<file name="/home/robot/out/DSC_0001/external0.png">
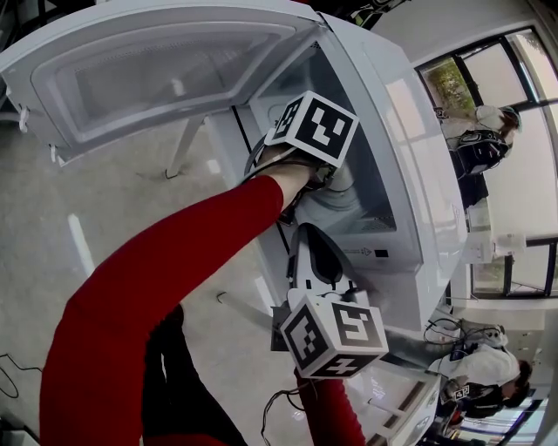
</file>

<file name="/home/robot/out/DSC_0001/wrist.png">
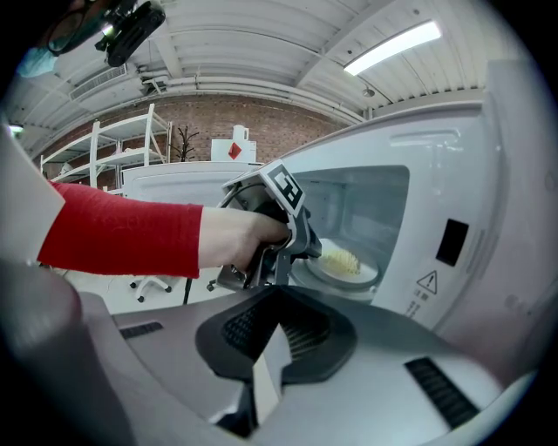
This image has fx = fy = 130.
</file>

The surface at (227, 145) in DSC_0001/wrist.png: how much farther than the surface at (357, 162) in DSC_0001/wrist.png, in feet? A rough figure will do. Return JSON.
{"answer_ft": 4}
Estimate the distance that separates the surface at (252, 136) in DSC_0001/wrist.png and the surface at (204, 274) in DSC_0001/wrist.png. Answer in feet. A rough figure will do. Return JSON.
{"answer_ft": 7}
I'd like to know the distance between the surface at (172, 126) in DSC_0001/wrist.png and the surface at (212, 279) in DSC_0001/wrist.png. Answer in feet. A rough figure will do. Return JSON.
{"answer_ft": 7}
